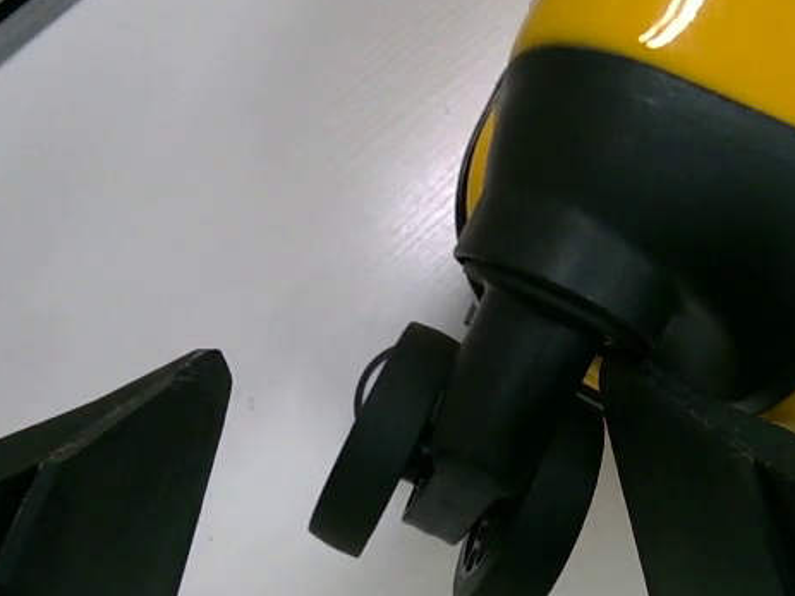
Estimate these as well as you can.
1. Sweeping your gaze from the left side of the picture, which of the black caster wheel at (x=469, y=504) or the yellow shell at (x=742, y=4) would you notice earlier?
the black caster wheel
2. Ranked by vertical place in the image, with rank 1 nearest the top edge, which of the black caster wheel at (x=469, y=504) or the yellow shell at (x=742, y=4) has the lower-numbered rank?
the yellow shell
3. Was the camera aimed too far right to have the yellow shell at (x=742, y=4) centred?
no
